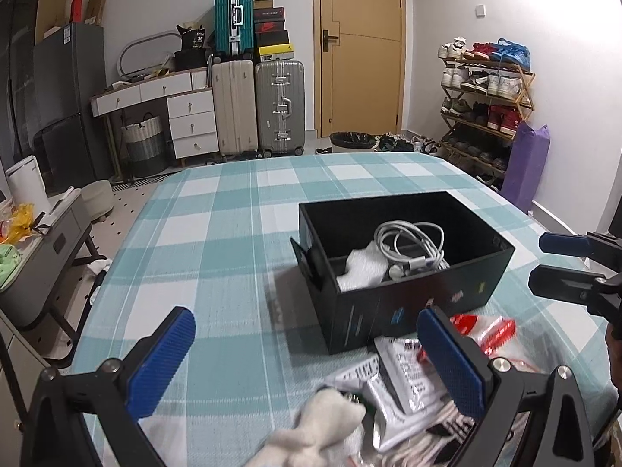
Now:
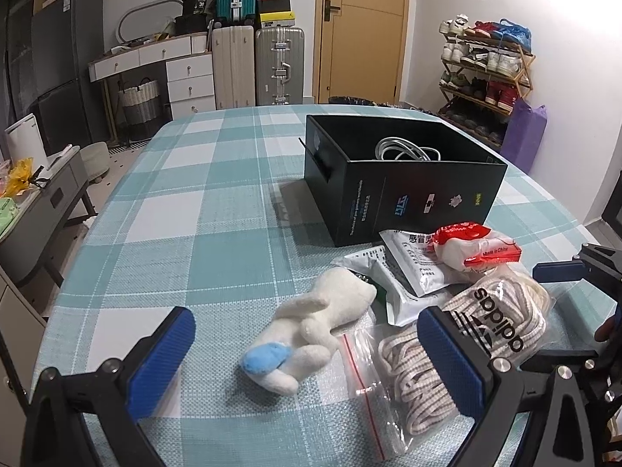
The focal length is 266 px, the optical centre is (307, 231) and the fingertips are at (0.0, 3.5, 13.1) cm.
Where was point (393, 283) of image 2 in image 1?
[381, 405]
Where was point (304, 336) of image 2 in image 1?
out of view
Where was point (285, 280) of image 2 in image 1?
[279, 394]
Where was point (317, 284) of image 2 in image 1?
[306, 412]
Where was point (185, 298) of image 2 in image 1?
[185, 409]
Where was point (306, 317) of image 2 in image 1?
[293, 449]
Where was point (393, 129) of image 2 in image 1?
[392, 207]
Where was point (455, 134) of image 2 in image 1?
[458, 206]
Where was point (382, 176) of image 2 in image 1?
[376, 297]
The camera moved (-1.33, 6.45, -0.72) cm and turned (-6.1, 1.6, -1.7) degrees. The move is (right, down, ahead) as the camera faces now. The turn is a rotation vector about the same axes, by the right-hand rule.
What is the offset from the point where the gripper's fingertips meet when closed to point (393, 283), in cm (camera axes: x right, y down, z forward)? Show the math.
In image 1: (381, 405)
Lens distortion: too large to triangulate
Estimated depth ≈ 15.5 cm
Right of the camera ≈ 5.3 cm
Down from the camera ≈ 3.2 cm
From the fingertips = (right, down, depth) - fingertips = (5.3, 3.2, 15.5) - (0.0, 3.5, 13.1) = (5.3, -0.3, 2.4) cm
Would closing now pinch that exact spot? no
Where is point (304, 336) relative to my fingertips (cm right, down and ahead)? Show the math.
In image 1: out of view, so can't triangulate
Estimated depth ≈ 12.0 cm
Right of the camera ≈ -0.1 cm
Down from the camera ≈ 5.0 cm
From the fingertips = (right, down, depth) - fingertips = (-0.1, 5.0, 12.0) - (0.0, 3.5, 13.1) = (-0.1, 1.5, -1.1) cm
Would closing now pinch that exact spot? maybe
